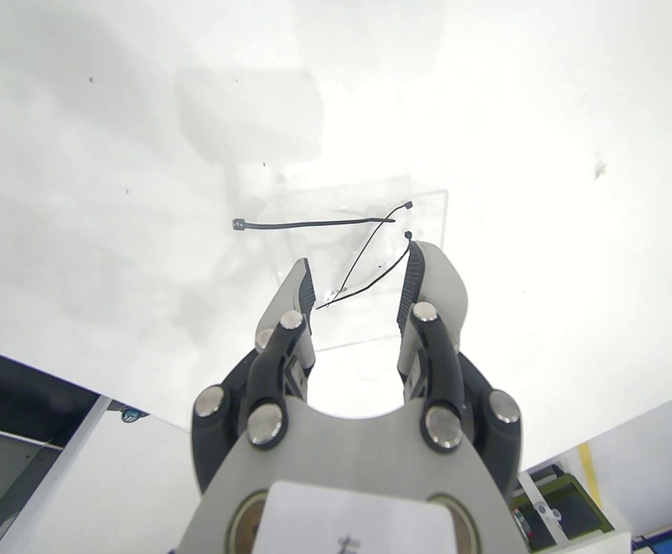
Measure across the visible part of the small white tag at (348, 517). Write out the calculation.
Real span ≈ 3.8 cm
Edge pixels: (262, 517), (451, 517)
Span in the image = 451 - 262 = 189 px
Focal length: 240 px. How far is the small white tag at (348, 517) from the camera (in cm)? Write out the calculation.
Depth = focal length * real span / span in the image = 240 * 3.8 / 189 = 4.8 cm
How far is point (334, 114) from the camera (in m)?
0.128
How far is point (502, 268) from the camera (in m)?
0.196
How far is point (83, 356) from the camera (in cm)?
17.4
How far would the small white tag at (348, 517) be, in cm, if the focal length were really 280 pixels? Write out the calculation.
Depth = focal length * real span / span in the image = 280 * 3.8 / 189 = 5.6 cm
